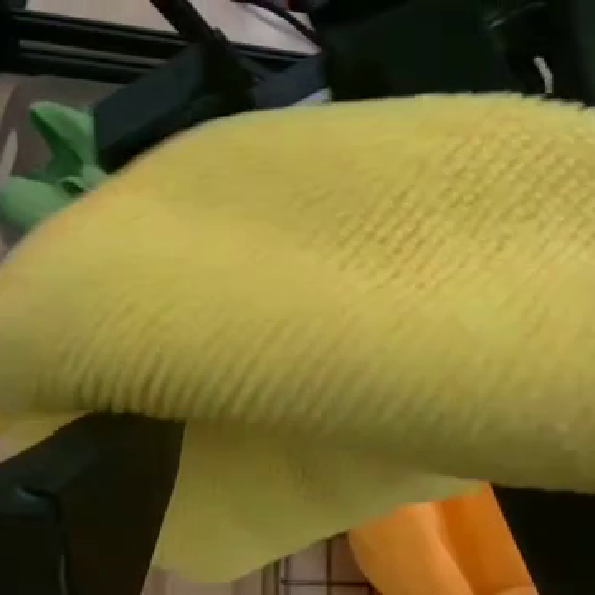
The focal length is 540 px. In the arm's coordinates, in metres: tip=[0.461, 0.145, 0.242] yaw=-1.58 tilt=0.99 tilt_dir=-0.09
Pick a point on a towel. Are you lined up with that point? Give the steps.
Towel: pixel (382, 281)
Where the gripper would land if it went straight down: (338, 391)
Offset right in the image ≈ -0.004 m
Offset up in the image ≈ -0.007 m (as if seen from straight overhead; perspective puts the point's pixel above the landing spot)
Image right, in the arm's axes = (cos(yaw), sin(yaw)) = (cos(-1.58), sin(-1.58)) = (-0.009, -1.000)
Image up, in the arm's axes = (-sin(yaw), cos(yaw)) = (1.000, -0.009)
Move = offset right × image right + offset up × image up = -0.004 × (-0.009, -1.000) + (-0.007) × (1.000, -0.009) = (-0.007, 0.004) m
New position = tip + move = (0.461, 0.145) + (-0.007, 0.004) = (0.454, 0.149) m
Distance to move = √((-0.007)² + 0.004²) = 0.008 m
Lined up (within 0.02 m)? 0.008 < 0.02, so yes
